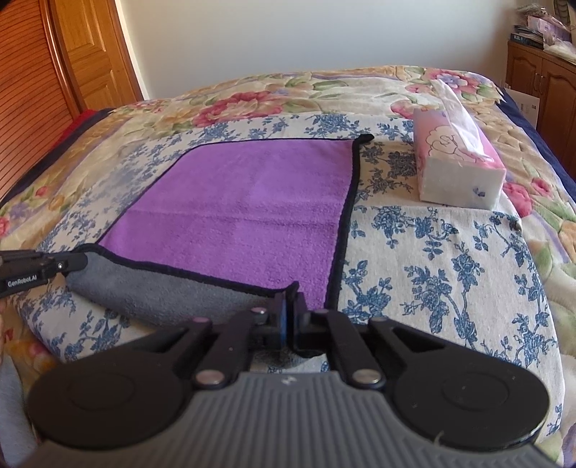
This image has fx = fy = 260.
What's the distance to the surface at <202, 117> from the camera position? 58.6 centimetres.
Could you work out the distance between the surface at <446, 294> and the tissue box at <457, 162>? 11.3 centimetres.
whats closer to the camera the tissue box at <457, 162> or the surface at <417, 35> The tissue box at <457, 162>.
